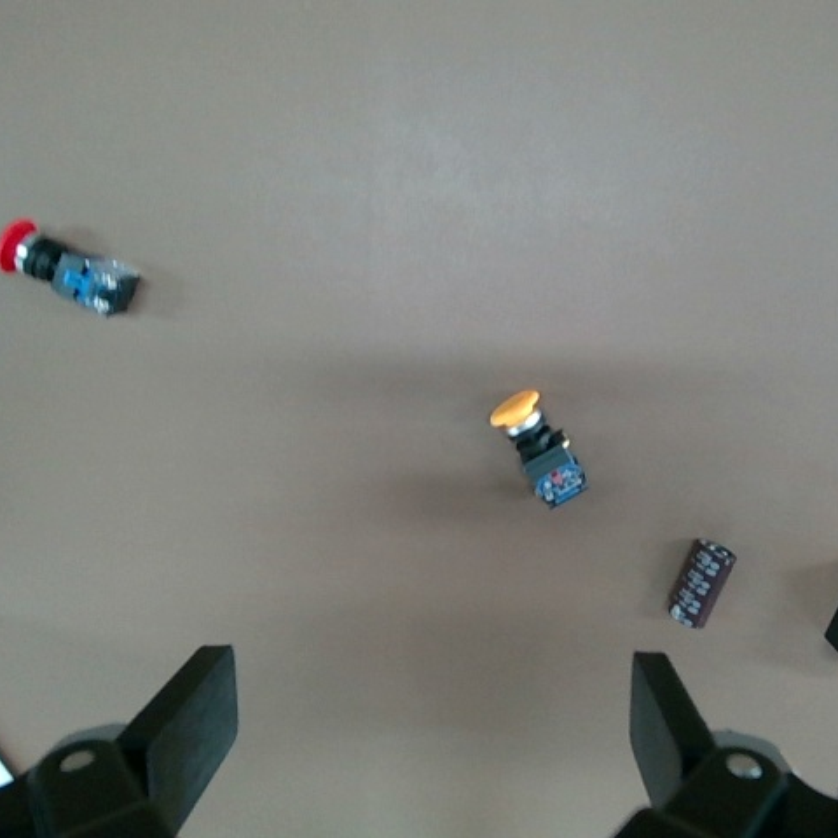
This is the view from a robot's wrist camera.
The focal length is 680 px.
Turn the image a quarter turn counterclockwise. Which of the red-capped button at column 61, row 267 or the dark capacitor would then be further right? the dark capacitor
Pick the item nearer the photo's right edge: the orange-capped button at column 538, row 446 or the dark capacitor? the dark capacitor
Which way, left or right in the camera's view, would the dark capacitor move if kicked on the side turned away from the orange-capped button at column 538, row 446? left
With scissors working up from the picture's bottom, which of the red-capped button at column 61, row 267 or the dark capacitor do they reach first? the dark capacitor
